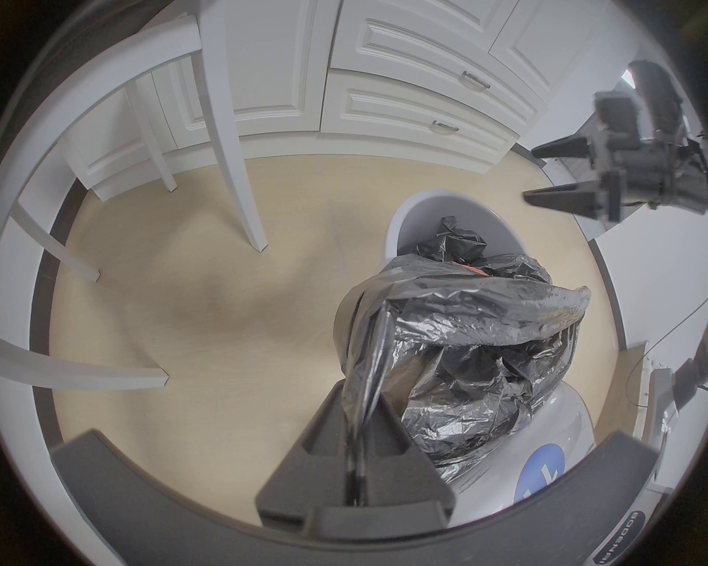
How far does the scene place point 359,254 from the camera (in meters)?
0.43

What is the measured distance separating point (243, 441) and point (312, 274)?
0.34 metres

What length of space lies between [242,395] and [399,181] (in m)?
0.68

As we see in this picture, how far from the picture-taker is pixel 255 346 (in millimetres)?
311

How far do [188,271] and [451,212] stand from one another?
1.615ft

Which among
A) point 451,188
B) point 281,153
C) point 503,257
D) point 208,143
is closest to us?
point 503,257

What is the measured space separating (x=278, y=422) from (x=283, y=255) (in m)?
0.32

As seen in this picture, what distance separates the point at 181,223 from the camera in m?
0.36

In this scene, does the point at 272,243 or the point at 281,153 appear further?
the point at 281,153

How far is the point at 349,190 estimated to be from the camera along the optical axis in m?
0.49

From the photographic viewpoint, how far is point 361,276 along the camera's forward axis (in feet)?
1.33

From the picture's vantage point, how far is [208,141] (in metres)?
0.36

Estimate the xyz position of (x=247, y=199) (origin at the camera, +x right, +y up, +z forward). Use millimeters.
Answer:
(-161, 128, 251)

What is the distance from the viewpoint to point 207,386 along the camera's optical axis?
26.3 centimetres

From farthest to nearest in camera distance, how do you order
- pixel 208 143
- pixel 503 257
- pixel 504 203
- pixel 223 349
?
pixel 504 203, pixel 208 143, pixel 223 349, pixel 503 257

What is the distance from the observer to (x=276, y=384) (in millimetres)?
292

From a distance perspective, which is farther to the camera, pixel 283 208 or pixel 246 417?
pixel 283 208

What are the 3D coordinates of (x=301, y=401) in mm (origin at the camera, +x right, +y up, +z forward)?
(-90, -199, 287)

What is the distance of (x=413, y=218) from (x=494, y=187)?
2.957 ft

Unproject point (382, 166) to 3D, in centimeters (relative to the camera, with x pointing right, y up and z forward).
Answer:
(9.2, 39.0, 56.8)

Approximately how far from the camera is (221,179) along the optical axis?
1.391 ft

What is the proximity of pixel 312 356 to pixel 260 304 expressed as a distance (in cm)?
13.9

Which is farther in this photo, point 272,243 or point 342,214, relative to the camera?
point 342,214
